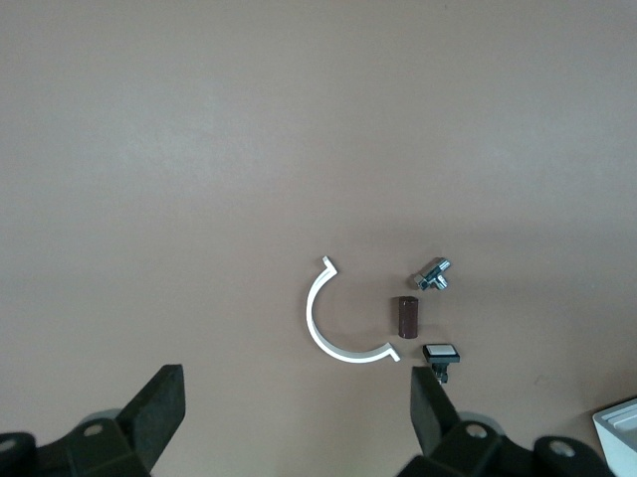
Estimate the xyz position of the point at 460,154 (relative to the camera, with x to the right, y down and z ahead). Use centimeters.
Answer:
(20.9, -13.3, 58.1)

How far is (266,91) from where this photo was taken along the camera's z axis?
563 mm

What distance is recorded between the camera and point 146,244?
23.41 inches

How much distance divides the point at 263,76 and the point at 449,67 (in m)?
0.27

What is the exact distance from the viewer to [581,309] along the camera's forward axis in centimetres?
62.0

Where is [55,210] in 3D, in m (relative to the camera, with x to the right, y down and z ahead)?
(-0.407, -0.050, 0.585)

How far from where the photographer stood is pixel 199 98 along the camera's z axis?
1.847 feet

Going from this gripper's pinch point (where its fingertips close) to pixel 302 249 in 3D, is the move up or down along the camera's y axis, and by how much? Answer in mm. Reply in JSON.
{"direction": "up", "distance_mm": 51}

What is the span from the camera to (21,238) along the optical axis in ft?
1.94

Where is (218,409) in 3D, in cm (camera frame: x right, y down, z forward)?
(-17.1, 27.8, 63.8)

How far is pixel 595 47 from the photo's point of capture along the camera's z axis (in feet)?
1.84

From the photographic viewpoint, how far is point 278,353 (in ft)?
2.05

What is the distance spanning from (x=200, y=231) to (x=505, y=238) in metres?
0.47

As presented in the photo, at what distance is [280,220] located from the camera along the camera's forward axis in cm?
59.2

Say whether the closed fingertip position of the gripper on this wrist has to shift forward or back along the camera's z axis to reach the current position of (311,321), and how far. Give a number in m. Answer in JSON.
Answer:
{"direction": "forward", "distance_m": 0.432}

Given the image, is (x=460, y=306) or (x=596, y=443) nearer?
(x=460, y=306)

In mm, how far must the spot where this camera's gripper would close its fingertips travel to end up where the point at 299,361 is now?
481

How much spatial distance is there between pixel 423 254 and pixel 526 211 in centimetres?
17.2

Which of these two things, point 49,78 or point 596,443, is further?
point 596,443

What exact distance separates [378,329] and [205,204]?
0.34 metres

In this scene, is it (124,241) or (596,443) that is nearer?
(124,241)

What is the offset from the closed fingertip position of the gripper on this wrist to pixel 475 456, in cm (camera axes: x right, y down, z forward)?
(4.9, -0.9, -6.9)

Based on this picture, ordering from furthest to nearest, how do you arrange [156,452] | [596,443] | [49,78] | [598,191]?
[596,443]
[598,191]
[49,78]
[156,452]

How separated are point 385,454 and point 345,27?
0.69 metres

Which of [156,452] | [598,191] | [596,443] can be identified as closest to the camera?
[156,452]

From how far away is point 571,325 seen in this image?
624mm

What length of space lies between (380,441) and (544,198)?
47.9 cm
